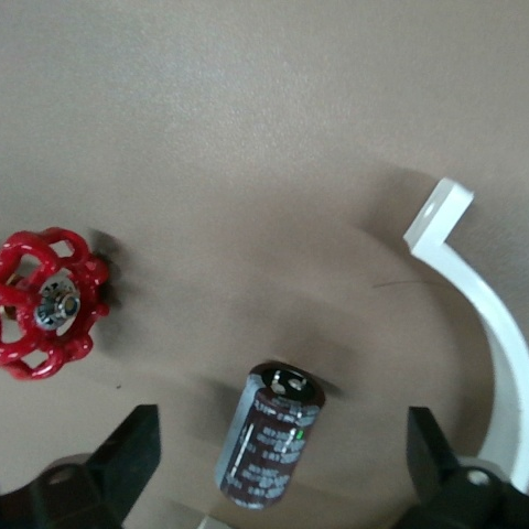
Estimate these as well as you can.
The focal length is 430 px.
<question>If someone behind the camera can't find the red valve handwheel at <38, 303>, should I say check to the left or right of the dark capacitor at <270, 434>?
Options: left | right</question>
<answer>left</answer>
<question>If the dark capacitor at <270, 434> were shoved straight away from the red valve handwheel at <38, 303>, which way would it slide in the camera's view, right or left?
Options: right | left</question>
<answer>right</answer>
